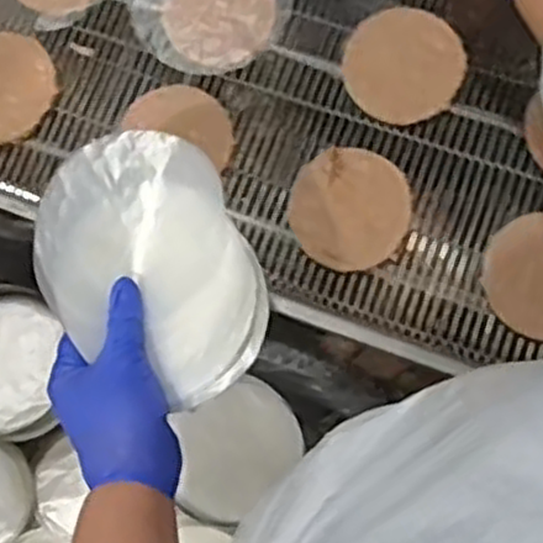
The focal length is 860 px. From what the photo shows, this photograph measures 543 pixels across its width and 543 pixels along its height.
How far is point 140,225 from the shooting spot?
539 millimetres

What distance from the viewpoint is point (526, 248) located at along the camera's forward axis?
593mm

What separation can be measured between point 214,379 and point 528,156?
28.0 cm

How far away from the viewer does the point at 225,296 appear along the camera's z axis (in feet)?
1.705

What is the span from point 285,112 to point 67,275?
208 millimetres

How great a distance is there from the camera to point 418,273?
0.602 meters

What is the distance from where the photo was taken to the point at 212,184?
0.529 meters

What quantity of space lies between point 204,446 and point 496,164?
372 millimetres

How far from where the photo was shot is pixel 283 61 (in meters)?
0.635

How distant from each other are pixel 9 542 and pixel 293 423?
314 millimetres

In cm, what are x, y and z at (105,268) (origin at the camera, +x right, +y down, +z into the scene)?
(-10.4, -0.2, 53.2)

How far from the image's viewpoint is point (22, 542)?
0.854 m

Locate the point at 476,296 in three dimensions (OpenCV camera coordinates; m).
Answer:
(0.139, 0.017, 0.597)

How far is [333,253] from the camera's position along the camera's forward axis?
0.601 m

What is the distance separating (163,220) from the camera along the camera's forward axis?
0.536m

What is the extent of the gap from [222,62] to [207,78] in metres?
0.017

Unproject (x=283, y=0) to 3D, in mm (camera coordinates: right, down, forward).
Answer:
(8, -201, 640)

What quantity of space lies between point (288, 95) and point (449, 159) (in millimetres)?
124
